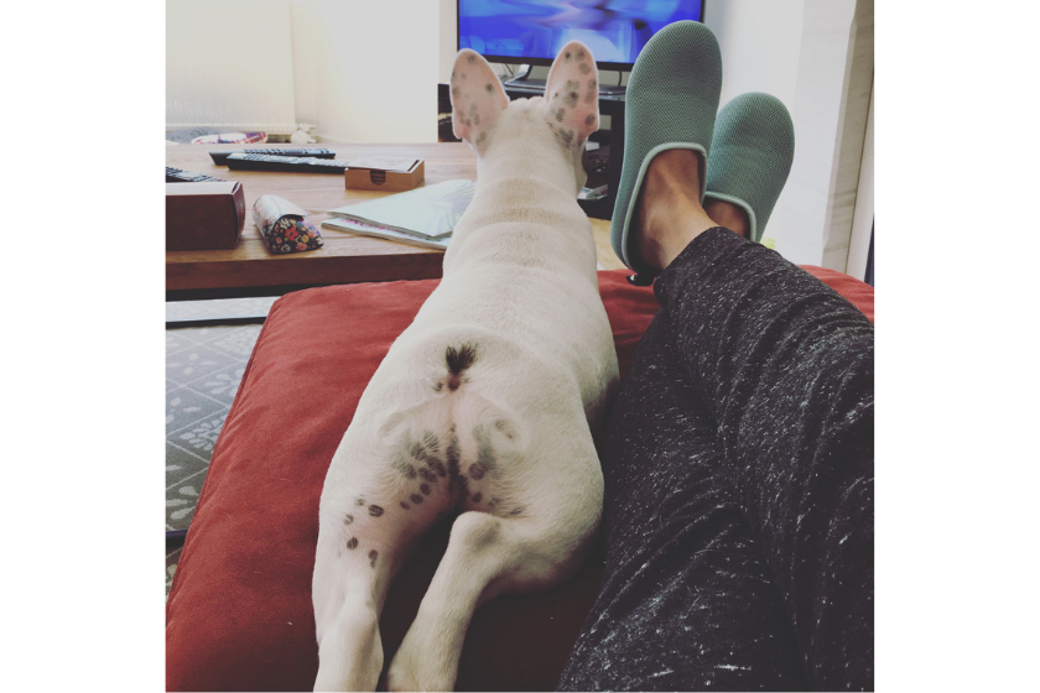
Question: Quick question, how long is the black remote control seen at 285,163 (cm)? Tell me briefly.
Answer: Looks like 16 cm.

Question: Report the depth value at the cardboard box seen at 385,175. [cm] Tell me briefly.
Answer: The depth is 110 cm.

Question: Give me the direct distance from the cardboard box seen at 385,175 to the black remote control seen at 285,163. [cm] Tell me briefly.
Answer: Looks like 17 cm.

Question: What would the cardboard box seen at 385,175 measure tip to tip (cm)? Tell me briefly.
Answer: About 10 cm.

Question: From this vantage point, how far off is the black remote control seen at 285,163 (cm)? Tell me briefly.
Answer: 119 cm from the camera.

